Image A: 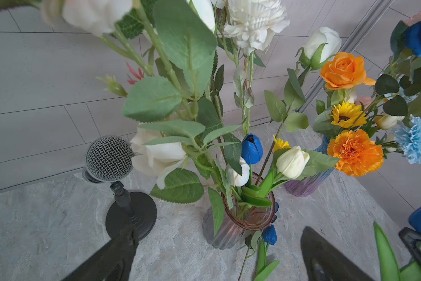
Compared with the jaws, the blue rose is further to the right in the image.
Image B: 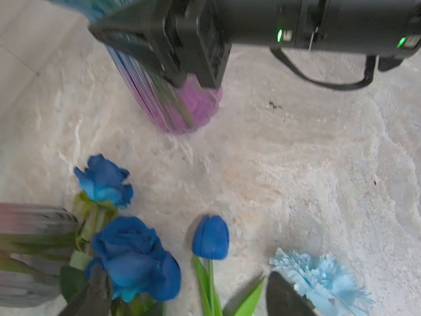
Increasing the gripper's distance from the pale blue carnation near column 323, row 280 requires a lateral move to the left.
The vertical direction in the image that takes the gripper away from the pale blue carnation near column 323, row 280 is up.
